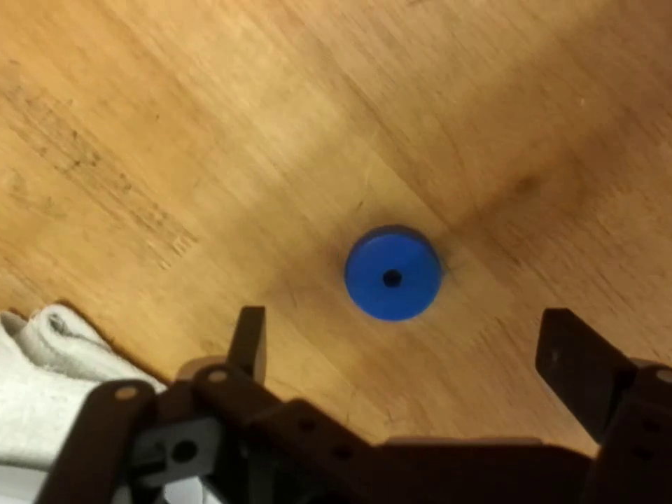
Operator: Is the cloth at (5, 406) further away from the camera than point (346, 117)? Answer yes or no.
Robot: yes
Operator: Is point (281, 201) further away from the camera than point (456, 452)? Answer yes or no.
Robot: yes
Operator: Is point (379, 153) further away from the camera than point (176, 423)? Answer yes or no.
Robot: yes
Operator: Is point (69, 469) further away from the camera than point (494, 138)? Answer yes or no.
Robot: no
